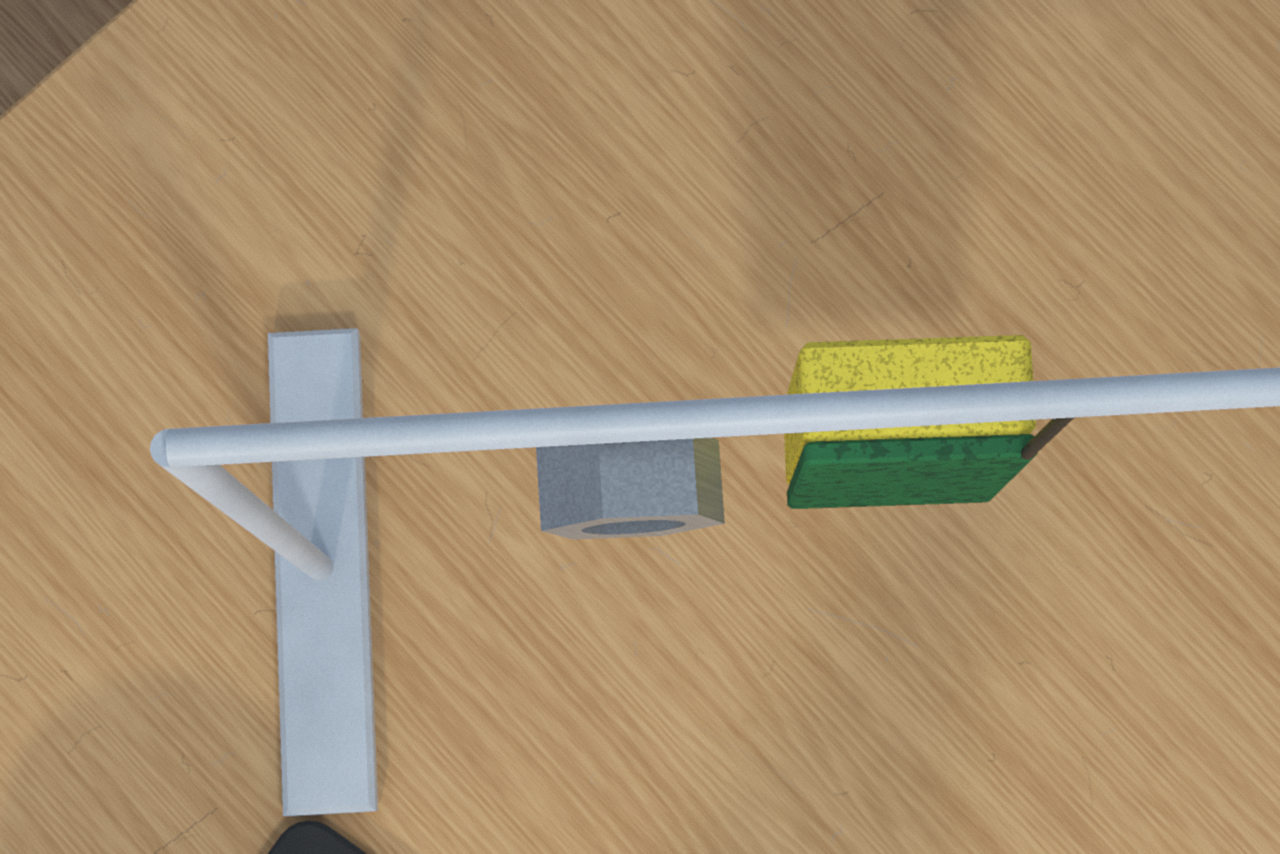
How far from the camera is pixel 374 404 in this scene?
0.821m

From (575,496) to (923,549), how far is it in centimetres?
27.7

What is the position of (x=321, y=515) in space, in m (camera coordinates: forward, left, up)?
(0.803, 0.105, -0.029)

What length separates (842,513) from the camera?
81.5 cm

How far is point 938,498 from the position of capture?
706 mm

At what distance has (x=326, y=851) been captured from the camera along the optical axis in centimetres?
78.9

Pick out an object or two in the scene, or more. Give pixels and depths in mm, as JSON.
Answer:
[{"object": "sponge", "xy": [908, 450], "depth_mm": 629}]

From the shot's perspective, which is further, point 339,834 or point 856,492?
point 339,834

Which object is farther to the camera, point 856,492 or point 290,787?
point 290,787

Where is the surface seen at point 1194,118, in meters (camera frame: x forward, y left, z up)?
(0.837, -0.191, 0.106)

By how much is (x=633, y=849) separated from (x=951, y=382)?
0.238 metres

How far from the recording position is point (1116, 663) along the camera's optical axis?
80.7 cm

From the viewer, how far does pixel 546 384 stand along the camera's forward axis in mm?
822

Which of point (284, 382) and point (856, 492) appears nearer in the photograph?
point (856, 492)

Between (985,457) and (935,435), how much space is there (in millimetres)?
14

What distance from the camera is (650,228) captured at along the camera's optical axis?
83.1 centimetres

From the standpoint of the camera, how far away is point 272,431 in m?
0.542

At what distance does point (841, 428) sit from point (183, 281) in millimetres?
350
